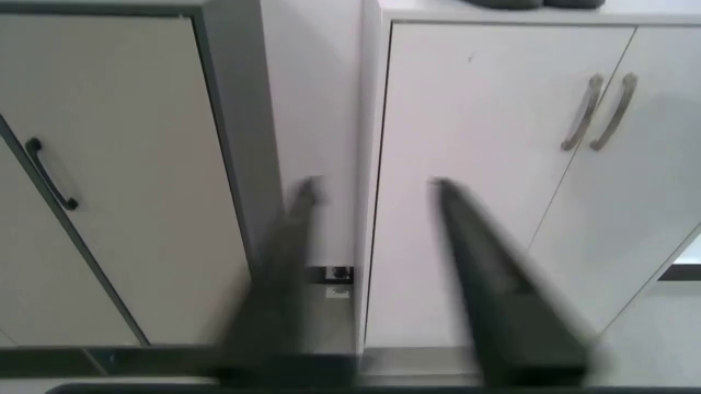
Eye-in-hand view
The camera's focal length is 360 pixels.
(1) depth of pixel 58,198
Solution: 43.5 centimeters
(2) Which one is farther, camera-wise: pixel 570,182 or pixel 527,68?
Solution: pixel 570,182
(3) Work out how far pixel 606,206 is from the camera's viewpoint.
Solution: 48.1 centimeters
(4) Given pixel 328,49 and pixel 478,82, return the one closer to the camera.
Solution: pixel 478,82
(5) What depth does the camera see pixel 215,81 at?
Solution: 36.0 centimeters
